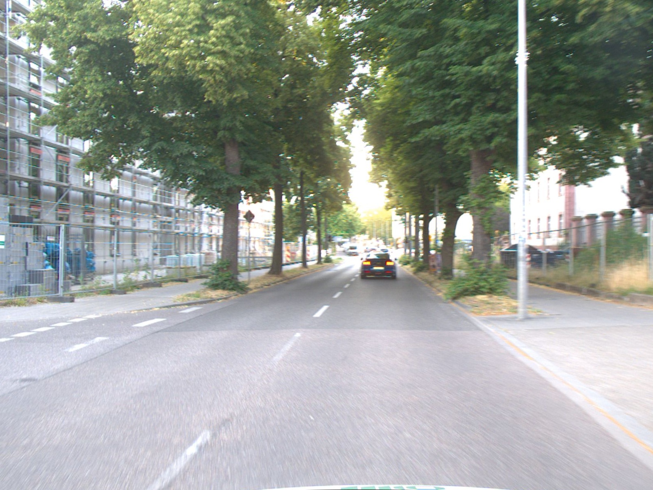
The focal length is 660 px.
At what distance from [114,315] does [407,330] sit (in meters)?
7.28

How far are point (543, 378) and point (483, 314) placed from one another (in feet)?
23.6

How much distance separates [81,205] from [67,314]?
2763cm

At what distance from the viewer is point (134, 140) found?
76.8ft

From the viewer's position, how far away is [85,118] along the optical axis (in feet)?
74.0

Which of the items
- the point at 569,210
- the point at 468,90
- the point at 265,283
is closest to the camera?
the point at 468,90

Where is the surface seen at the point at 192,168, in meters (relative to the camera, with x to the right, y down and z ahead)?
(-4.60, -2.51, 22.92)

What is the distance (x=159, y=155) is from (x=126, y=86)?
2.65m

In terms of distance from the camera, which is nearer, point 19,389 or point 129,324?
point 19,389

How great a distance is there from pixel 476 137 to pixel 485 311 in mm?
5062

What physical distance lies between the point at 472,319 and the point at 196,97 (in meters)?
14.0

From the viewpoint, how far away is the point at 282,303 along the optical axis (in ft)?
61.7

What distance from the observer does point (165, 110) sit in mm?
21957

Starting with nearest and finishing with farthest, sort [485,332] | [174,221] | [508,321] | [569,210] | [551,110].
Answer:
[485,332], [508,321], [551,110], [569,210], [174,221]

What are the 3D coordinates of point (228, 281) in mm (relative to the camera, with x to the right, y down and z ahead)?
(-3480, 1226, 23614)

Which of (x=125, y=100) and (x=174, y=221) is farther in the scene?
(x=174, y=221)

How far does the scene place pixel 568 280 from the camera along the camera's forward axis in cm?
2257

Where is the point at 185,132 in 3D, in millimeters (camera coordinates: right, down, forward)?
(-5150, -3935, 24389)

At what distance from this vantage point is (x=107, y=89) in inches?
795

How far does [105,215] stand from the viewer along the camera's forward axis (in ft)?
147

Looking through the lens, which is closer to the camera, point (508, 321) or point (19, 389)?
point (19, 389)

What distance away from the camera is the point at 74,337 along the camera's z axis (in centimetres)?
1189

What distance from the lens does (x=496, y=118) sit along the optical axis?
55.8ft
